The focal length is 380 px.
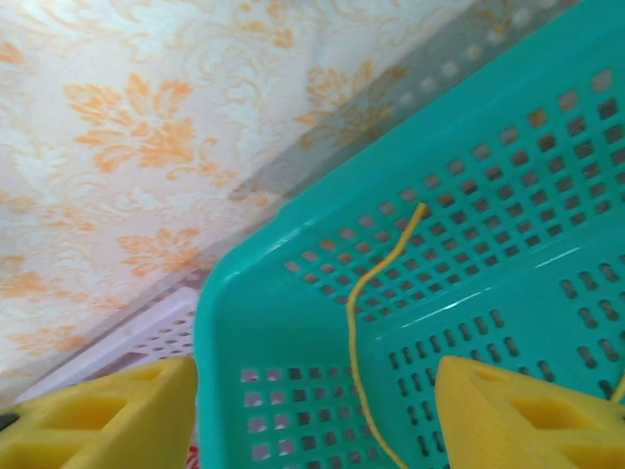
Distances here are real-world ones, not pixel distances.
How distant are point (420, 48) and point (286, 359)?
0.513 feet

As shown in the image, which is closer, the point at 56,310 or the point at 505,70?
the point at 505,70

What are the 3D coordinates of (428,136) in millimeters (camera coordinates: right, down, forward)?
(41, -34, 138)

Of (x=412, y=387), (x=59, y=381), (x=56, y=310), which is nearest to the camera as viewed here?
(x=412, y=387)

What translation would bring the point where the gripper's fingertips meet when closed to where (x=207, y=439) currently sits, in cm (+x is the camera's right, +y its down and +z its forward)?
(-4.6, 5.1, 6.4)

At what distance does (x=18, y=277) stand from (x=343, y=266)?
19.2 centimetres

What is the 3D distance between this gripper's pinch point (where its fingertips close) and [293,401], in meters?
0.103

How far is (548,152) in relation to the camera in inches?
5.63

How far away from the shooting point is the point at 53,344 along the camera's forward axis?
29.7 cm

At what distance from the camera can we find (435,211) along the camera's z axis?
0.163 m

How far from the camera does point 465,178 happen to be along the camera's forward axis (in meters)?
0.150

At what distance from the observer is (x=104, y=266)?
9.15 inches

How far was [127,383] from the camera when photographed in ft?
0.246

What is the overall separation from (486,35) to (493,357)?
0.504ft

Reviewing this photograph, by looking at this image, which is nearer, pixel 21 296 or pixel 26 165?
pixel 26 165

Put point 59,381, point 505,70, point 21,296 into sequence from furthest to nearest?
1. point 59,381
2. point 21,296
3. point 505,70

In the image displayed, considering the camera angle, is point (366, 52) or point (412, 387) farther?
point (412, 387)

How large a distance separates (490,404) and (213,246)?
20.1 cm

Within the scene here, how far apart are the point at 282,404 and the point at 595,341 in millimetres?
146

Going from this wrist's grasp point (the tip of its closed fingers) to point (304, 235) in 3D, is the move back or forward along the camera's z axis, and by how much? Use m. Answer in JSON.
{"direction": "forward", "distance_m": 0.075}

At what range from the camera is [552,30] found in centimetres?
12.5

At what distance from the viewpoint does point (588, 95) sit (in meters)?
0.125

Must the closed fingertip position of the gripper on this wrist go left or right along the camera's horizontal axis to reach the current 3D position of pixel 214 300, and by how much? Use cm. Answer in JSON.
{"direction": "left", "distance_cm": 5.0}

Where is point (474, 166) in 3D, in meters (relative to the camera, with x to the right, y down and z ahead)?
(0.060, -0.025, 0.145)

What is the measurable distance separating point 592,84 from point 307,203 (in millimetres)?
109

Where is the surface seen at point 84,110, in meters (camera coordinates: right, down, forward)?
(-0.091, -0.047, 0.149)

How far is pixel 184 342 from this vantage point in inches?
10.88
